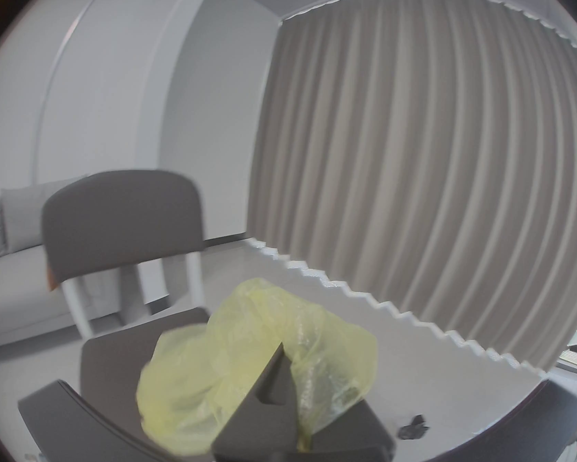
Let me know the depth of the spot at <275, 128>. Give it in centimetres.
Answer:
179.5 centimetres
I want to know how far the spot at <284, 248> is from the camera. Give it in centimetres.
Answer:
186.7 centimetres
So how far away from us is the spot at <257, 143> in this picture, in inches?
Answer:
77.2 inches
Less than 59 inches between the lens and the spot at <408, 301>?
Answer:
yes
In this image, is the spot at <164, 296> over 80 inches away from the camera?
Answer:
no
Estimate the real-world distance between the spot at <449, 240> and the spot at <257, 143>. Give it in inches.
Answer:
81.8 inches
